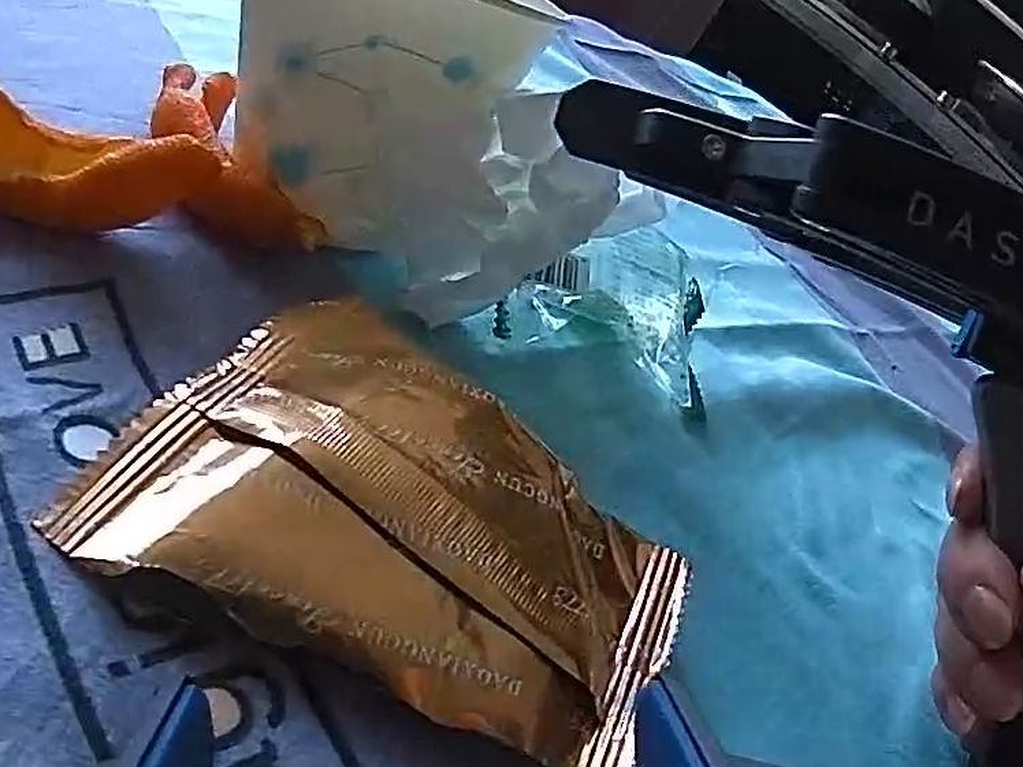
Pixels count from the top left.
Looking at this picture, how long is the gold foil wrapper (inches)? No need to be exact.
4
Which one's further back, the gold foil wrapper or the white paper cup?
white paper cup
